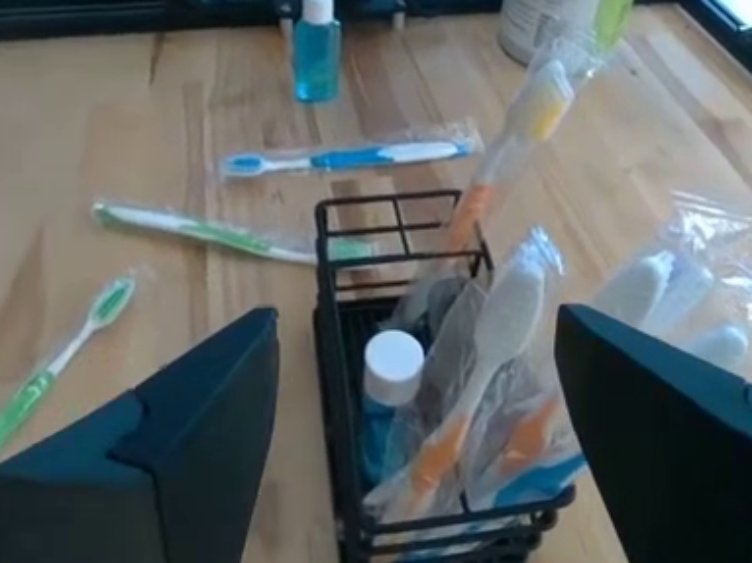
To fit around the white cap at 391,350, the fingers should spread 21 millimeters.
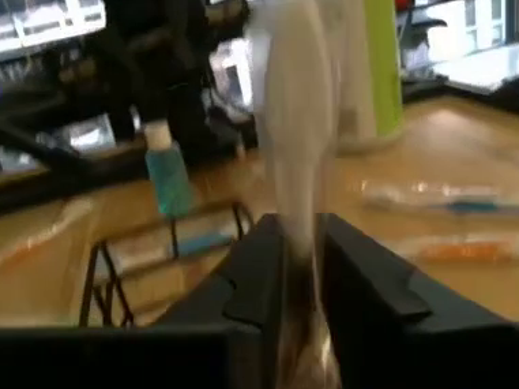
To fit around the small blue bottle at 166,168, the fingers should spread 36 millimeters.
